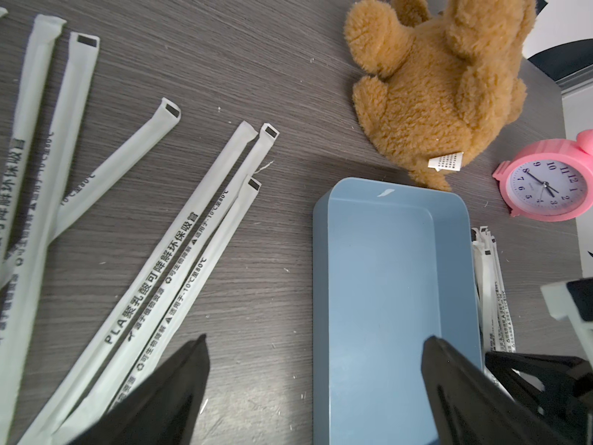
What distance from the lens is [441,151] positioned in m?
0.213

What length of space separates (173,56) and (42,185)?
0.403ft

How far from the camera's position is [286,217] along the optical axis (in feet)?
0.731

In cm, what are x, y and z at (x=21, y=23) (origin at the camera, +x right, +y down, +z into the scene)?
(-17.3, -11.7, 16.3)

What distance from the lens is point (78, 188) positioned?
0.165 m

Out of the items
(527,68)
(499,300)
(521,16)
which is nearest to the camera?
(521,16)

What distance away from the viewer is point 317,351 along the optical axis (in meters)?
0.209

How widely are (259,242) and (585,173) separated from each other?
407mm

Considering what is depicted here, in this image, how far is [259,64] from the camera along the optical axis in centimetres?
22.8

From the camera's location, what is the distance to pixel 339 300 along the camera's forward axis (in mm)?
229

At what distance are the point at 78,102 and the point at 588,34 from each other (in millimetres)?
882

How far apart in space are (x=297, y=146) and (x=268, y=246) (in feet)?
0.303

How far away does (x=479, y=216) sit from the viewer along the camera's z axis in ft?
1.138

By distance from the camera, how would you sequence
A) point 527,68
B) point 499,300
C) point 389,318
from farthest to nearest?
point 527,68, point 499,300, point 389,318

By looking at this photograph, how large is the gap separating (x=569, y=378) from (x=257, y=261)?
0.893ft

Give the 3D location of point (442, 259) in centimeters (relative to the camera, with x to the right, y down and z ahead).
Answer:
(16.9, 4.0, 27.9)

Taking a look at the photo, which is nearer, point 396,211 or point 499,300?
point 396,211

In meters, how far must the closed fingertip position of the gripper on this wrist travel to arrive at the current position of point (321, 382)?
0.123

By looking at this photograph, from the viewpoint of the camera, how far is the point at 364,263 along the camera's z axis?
0.245 metres

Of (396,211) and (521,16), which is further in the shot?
(396,211)

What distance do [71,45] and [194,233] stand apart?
14.1cm

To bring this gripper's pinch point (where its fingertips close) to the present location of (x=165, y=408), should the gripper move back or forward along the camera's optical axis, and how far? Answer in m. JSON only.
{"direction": "back", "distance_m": 0.019}

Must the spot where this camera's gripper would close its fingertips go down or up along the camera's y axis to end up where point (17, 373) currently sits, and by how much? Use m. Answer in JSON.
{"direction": "down", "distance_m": 0.029}

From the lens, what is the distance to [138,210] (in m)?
0.179

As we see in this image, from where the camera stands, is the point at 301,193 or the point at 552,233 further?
the point at 552,233

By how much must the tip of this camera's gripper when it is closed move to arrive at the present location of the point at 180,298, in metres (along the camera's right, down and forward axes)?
(-0.085, 0.002, 0.083)

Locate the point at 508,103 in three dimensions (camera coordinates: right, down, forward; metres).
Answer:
(0.167, -0.088, 0.184)
